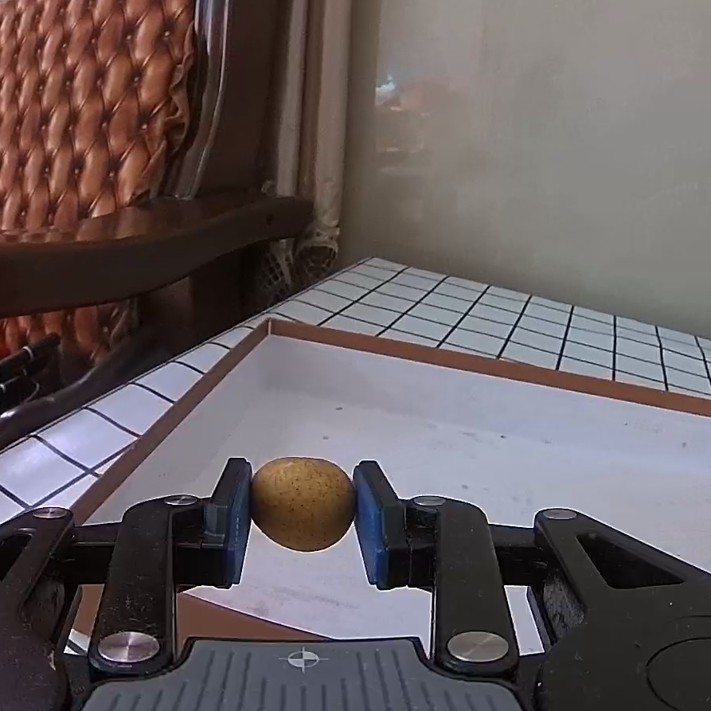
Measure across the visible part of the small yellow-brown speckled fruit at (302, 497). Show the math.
True size ≈ 2.3 cm
Edges: (302, 457), (302, 552)
Size in the image = 552 - 457 = 95 px
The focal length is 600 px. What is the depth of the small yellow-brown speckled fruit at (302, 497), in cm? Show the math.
Depth = focal length * true size / size in the image = 600 * 2.3 / 95 = 14.5 cm
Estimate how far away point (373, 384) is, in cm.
34.6
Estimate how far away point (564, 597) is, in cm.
7.4
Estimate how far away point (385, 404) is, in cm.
34.6
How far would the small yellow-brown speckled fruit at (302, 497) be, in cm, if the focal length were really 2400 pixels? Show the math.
Depth = focal length * true size / size in the image = 2400 * 2.3 / 95 = 58.1 cm
